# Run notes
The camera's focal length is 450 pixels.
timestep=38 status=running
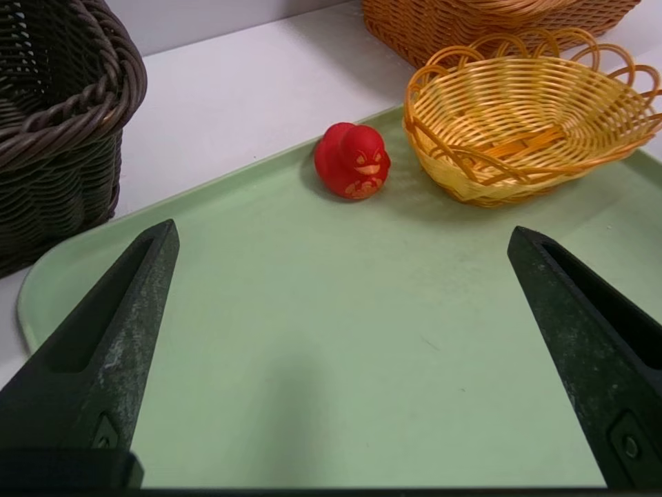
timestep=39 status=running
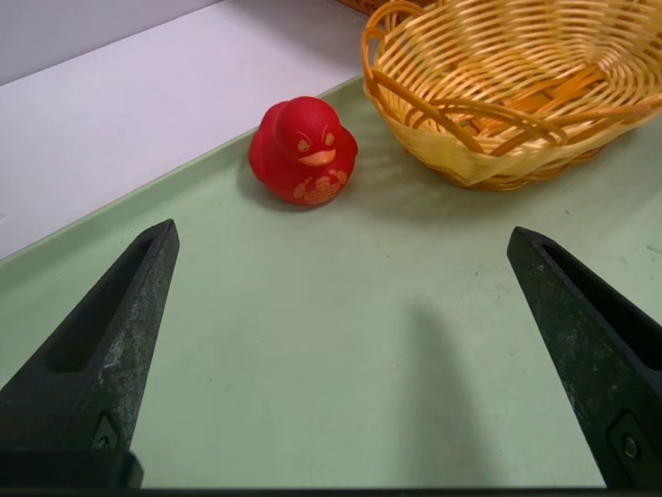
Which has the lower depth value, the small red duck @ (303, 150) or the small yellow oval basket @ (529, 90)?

The small red duck.

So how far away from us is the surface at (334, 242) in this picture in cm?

18.4 cm.

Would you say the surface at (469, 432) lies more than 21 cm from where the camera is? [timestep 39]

No.

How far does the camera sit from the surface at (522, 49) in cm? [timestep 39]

23.3 cm.

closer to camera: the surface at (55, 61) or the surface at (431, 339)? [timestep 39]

The surface at (431, 339).

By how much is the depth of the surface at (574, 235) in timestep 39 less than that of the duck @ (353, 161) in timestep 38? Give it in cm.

7.3 cm.

